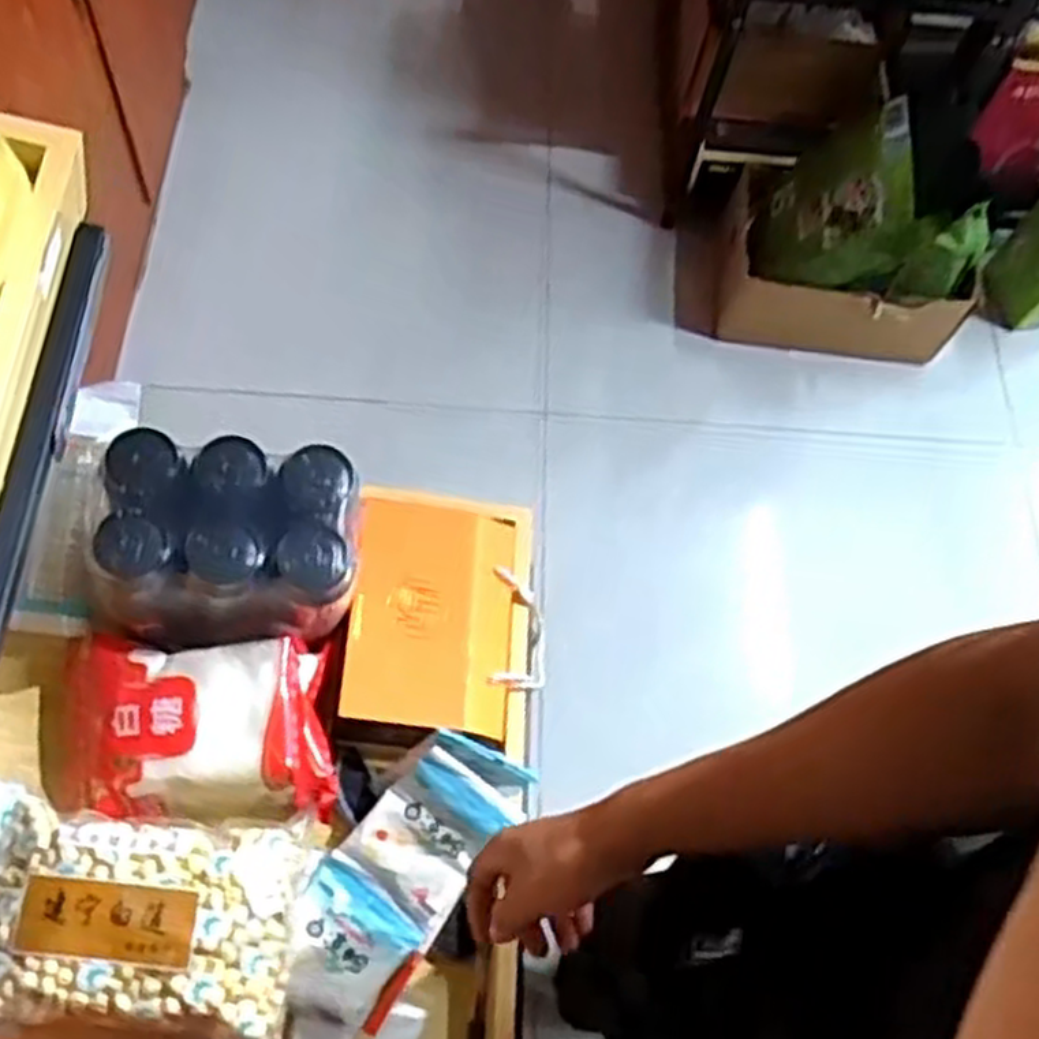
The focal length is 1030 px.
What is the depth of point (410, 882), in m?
0.750
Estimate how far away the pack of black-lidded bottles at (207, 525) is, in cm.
79.9
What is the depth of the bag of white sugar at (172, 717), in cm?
79.0
